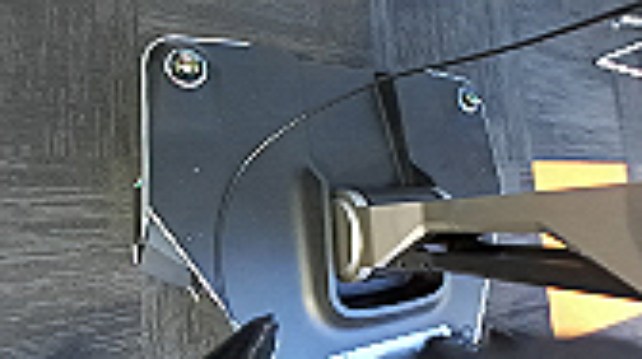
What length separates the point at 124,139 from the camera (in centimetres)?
67.2

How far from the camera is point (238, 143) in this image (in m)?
0.472

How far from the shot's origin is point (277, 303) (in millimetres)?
443

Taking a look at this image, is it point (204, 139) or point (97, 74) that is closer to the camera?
point (204, 139)

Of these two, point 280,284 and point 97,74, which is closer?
point 280,284

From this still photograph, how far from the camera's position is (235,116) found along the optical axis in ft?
1.570

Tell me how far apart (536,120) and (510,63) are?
0.755 feet

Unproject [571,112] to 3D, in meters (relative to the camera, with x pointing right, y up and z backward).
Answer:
(1.000, 0.300, -1.335)

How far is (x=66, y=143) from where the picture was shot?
0.631 metres

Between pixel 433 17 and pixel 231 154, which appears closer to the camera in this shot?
pixel 231 154

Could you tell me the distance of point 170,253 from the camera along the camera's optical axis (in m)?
0.414

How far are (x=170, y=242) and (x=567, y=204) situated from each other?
39.6 centimetres

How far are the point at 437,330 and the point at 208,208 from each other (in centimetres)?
39.9

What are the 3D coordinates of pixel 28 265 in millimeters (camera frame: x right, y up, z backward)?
(-499, -133, -590)

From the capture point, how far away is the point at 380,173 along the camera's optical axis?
1.939 feet

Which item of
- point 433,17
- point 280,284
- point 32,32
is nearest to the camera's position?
point 280,284

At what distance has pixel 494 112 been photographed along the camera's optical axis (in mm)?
1140

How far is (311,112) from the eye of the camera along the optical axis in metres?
0.566

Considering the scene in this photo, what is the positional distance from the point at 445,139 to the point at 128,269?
65.3 cm

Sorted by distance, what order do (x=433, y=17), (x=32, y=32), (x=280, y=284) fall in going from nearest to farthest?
1. (x=280, y=284)
2. (x=32, y=32)
3. (x=433, y=17)

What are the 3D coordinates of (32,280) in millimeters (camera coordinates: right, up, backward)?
(-493, -160, -590)

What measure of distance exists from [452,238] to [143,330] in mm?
597

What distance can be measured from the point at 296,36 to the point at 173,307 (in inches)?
26.97
